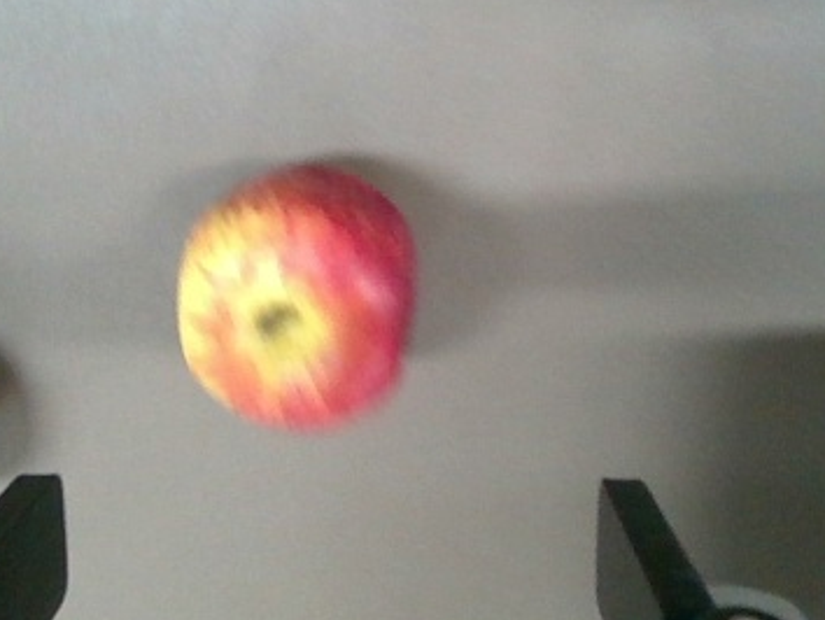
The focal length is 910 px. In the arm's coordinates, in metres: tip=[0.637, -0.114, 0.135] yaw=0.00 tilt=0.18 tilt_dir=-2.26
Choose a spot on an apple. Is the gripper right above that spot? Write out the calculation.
Apple: at (299, 269)
Going straight down, the gripper lands at: (383, 347)
Error right in the image: about -0.022 m
Error up in the image: about 0.023 m
Image right, in the arm's axes = (cos(yaw), sin(yaw)) = (cos(0.00), sin(0.00)) = (1.000, 0.000)
Image up, in the arm's axes = (-sin(yaw), cos(yaw)) = (0.000, 1.000)
Move = error right * image right + error up * image up = -0.022 * (1.000, 0.000) + 0.023 * (0.000, 1.000) = (-0.022, 0.023) m
Target = tip + move = (0.637, -0.114) + (-0.022, 0.023) = (0.615, -0.091) m
Length of the move = sqrt((-0.022)^2 + 0.023^2) = 0.032 m
Lined up (within 0.02 m)? 0.032 >= 0.02, so no
